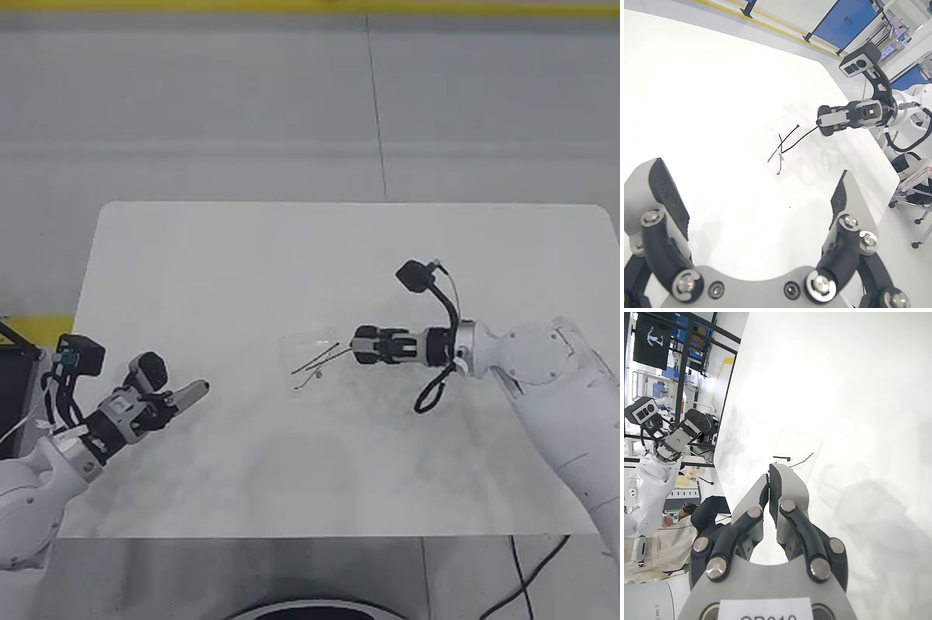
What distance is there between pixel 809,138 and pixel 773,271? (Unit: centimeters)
31.2
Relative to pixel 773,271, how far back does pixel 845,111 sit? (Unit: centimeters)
13.2
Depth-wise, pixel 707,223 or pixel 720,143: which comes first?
pixel 707,223
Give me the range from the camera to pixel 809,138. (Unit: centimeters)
46.0
